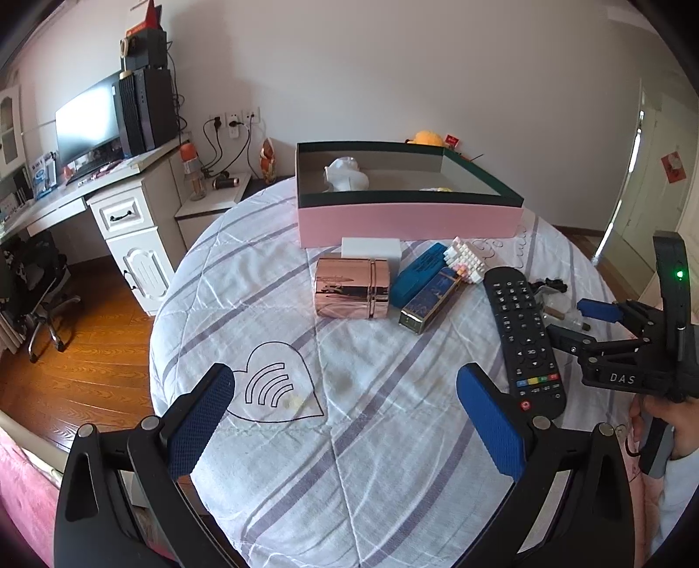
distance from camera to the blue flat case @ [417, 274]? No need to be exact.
225 mm
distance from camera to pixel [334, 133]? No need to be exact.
1182 mm
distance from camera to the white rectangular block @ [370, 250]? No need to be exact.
212 mm
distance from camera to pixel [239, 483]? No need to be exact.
111 mm
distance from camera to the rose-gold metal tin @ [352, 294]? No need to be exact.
183 mm
